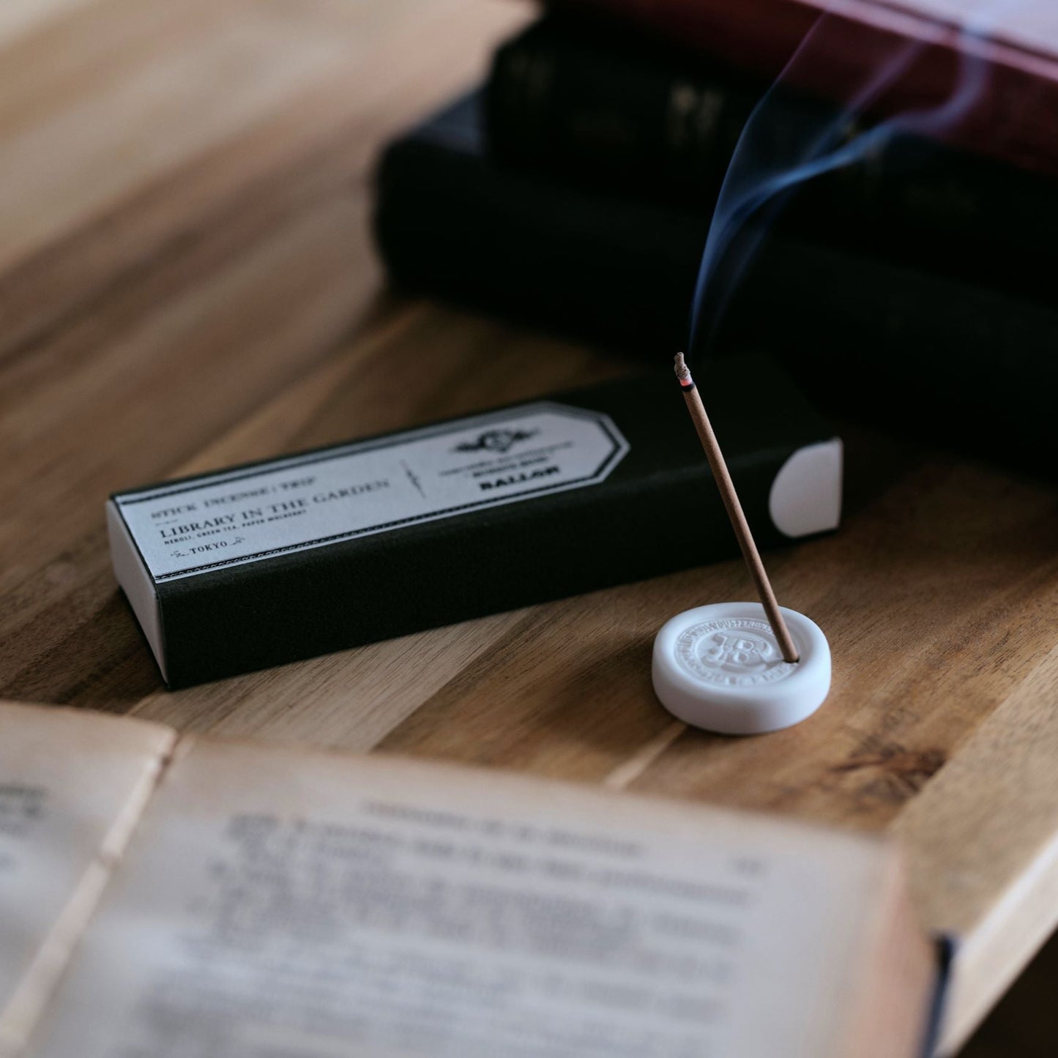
How much distance separates the camera from the incense stick, in centimeters? 34.4 centimetres.
What depth does the camera see the round incense holder located at [739, 670] at, in centimeters? 34.7 centimetres.
Which sits closer to the camera, point [627, 673] or point [747, 140], in this frame? Point [627, 673].
Distance, the white label on box located at [370, 487] to the round incense holder located at [739, 670], in centimeters? 7.2 centimetres.
Range to the white label on box located at [370, 487], in centimeters? 36.9 centimetres.
